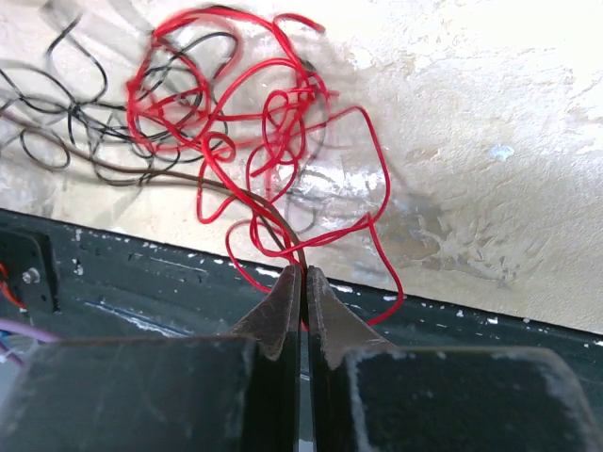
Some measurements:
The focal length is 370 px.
**When you look at this photo, can you tell me which of the two, the spot at pixel (481, 160) or the black rail seen at (141, 282), is positioned farther away from the camera that took it?**
the black rail seen at (141, 282)

**What is the distance between the camera and the spot at pixel (260, 292)? In cm, please.**
22.0 cm

**Between the spot at pixel (579, 361) and the spot at pixel (133, 166), what's the distance? In cm, please.**
26.1 cm

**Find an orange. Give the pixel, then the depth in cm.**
no orange in this image

**depth check: the spot at pixel (129, 222) vs the desk seen at (471, 141), which is farther**
the spot at pixel (129, 222)

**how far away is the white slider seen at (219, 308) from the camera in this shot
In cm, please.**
not visible

